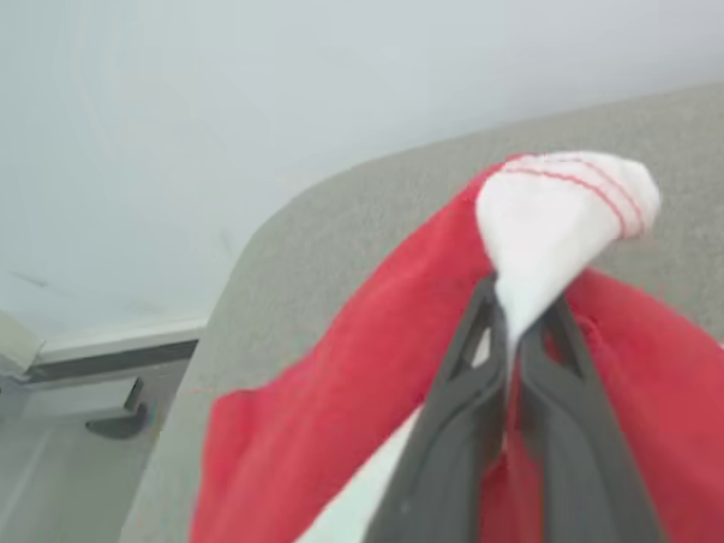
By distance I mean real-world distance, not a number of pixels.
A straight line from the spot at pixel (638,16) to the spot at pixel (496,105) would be 12.8 centimetres long.
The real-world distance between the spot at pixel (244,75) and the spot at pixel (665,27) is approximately 33.1 centimetres.
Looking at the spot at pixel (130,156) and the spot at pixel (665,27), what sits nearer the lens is the spot at pixel (665,27).
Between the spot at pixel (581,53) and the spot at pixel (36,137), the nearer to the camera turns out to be the spot at pixel (581,53).
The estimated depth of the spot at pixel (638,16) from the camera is 38.8 centimetres.
